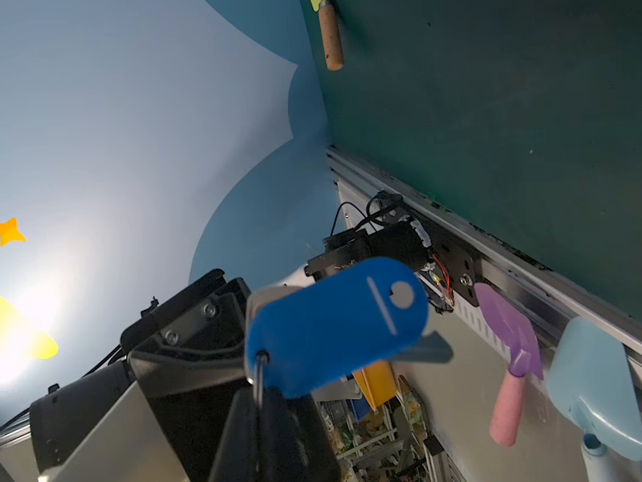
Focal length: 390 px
Of the surface at <463, 329> and the surface at <622, 153>, which has the smaller depth? Reply in plain English.
Answer: The surface at <622, 153> is nearer.
Can you tell if the surface at <437, 32> is more than 30 inches away from the camera?
Answer: no
What's the distance to the surface at <323, 53> from the camera position? Reply in plain English.
Answer: That's 24.2 inches.
Depth of the surface at <448, 414> from the viewer? Reply in plain English.
Answer: Around 28.4 inches.
Estimate the camera's range to the surface at <210, 239>. Reply in plain English.
Answer: 30.4 inches, roughly.
